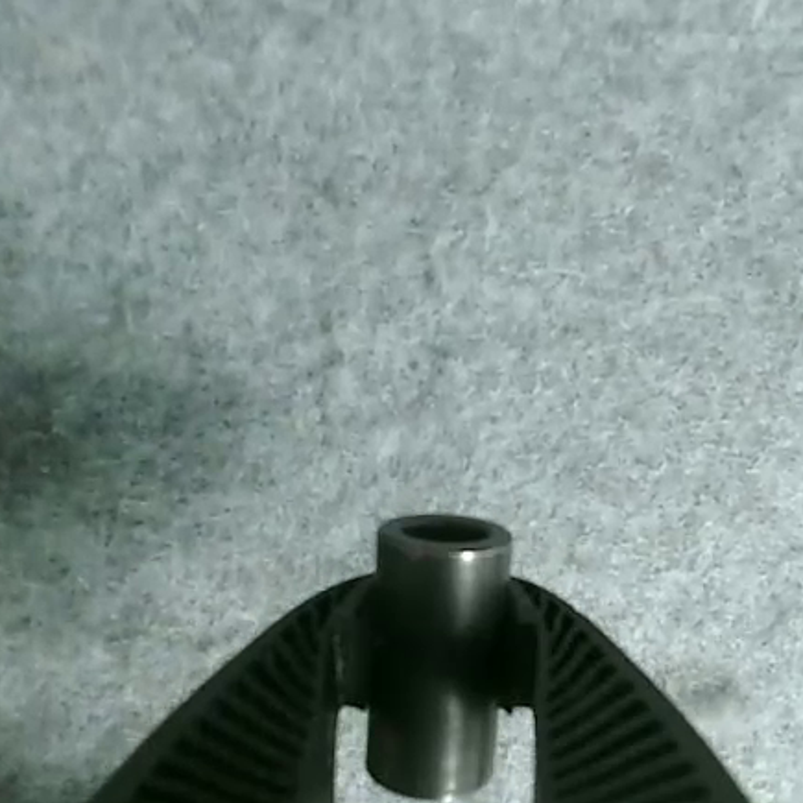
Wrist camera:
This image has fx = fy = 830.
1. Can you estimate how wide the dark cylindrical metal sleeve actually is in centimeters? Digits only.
1.7
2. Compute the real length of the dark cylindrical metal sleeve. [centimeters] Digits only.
4.1
